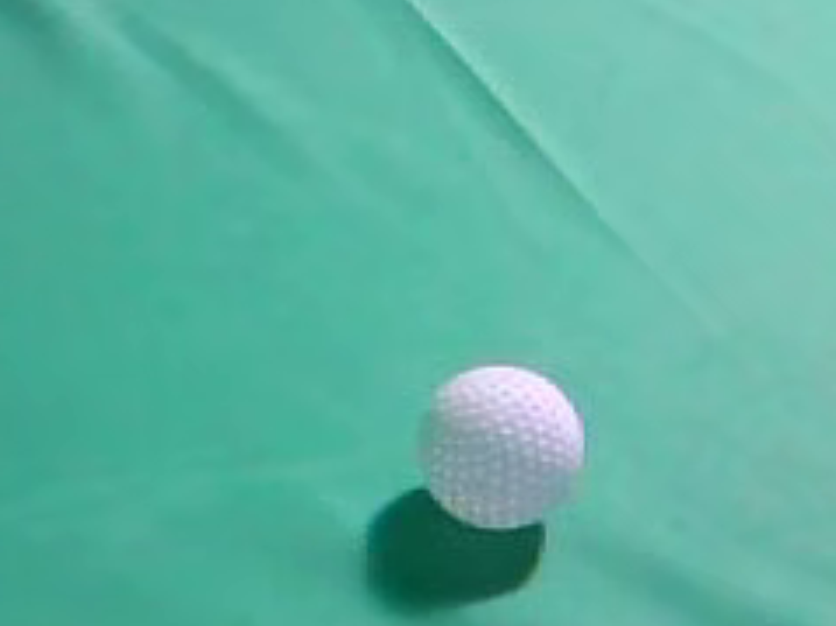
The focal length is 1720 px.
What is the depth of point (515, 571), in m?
0.412
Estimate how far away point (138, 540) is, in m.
0.416
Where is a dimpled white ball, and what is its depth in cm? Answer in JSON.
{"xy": [505, 442], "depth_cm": 39.7}
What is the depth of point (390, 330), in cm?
48.6
